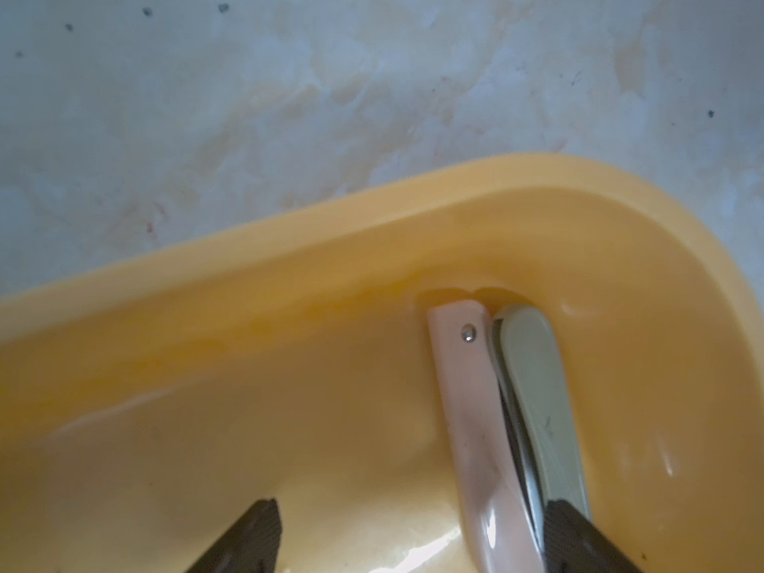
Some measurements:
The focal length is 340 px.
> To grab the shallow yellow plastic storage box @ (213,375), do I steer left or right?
left
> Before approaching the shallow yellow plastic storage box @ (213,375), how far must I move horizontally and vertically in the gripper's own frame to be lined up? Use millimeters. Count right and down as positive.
[-53, -28]
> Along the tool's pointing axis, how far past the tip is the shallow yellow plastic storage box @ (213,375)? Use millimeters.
17
